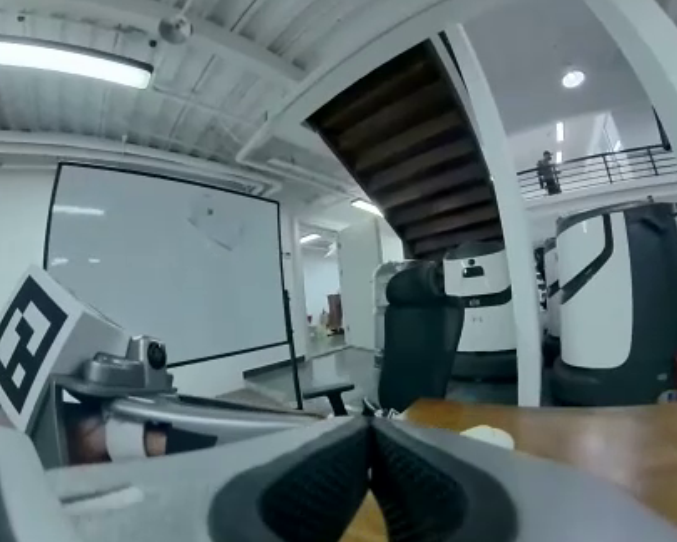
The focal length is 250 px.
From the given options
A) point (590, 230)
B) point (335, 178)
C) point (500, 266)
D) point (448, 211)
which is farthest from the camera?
point (335, 178)

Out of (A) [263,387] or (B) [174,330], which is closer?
(B) [174,330]

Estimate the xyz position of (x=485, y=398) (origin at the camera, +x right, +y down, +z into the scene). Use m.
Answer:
(0.901, 0.790, 1.286)

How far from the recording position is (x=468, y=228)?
268.4 centimetres

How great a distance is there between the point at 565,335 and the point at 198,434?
1.630 meters

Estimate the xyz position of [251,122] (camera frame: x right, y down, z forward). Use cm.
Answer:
(-89.3, -148.6, 235.8)

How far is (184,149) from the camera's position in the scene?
2.590 metres

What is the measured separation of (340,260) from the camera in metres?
4.179

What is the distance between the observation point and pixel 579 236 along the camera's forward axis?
95.1 cm

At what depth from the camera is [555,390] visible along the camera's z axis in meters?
0.998

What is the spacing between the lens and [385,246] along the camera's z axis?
3.617 m

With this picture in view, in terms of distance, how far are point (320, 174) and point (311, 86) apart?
1.312m

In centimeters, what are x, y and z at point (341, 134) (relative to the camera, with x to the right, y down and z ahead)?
(1.0, -132.3, 232.9)

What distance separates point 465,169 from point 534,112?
413.1 cm

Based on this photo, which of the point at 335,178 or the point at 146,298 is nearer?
the point at 146,298

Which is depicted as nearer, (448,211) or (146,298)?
(146,298)

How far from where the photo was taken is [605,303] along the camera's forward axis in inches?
31.72

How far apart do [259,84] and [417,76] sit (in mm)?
1281

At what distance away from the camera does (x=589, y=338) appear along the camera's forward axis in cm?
86.6

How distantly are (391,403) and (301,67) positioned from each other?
244.5cm

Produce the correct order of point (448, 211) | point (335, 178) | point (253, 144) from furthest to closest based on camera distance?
point (335, 178), point (448, 211), point (253, 144)

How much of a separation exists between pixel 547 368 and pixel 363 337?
2670 millimetres

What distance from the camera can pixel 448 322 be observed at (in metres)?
0.804
